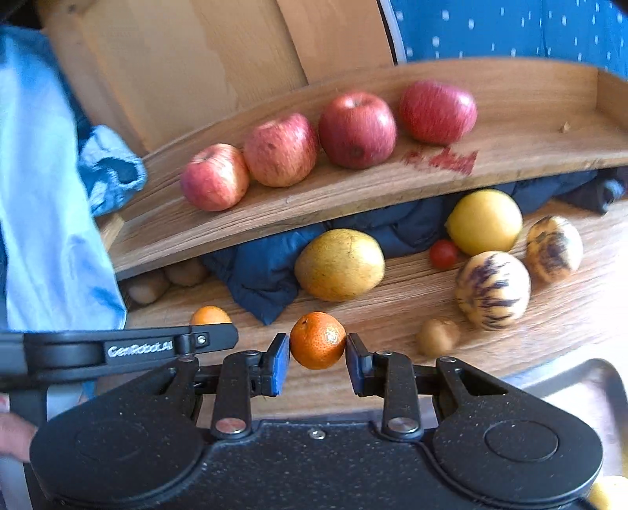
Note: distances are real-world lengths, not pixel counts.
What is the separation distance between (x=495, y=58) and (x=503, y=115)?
2.56 inches

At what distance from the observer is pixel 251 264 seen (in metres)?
0.24

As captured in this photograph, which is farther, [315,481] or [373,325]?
[373,325]

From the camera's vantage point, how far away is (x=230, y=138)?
268 mm

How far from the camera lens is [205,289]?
0.977 feet

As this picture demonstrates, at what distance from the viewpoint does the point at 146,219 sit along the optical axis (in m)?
0.32

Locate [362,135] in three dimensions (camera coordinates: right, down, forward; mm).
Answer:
(34, -102, 203)

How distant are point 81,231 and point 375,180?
11.34 inches

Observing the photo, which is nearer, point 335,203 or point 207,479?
point 207,479

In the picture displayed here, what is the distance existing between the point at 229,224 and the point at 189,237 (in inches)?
1.74

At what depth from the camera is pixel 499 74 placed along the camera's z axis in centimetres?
20.8

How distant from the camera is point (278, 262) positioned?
9.34 inches

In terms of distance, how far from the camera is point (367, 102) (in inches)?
8.32

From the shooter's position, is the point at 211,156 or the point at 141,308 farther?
the point at 141,308

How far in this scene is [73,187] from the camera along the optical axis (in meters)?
0.22

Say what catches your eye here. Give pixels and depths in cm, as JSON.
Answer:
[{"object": "wooden shelf", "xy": [353, 196], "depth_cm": 21.6}, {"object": "large yellow-green pear", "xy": [340, 265], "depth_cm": 20.9}, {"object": "small brown kiwi", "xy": [438, 336], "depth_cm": 16.8}, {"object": "round yellow fruit", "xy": [485, 222], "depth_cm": 19.3}, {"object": "red stain", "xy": [442, 159], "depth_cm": 21.6}, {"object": "dark blue quilted cloth", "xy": [263, 271], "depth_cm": 24.0}]

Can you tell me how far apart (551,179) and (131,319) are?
0.49 meters

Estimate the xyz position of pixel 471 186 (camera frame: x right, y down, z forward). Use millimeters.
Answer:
(121, -65, 200)
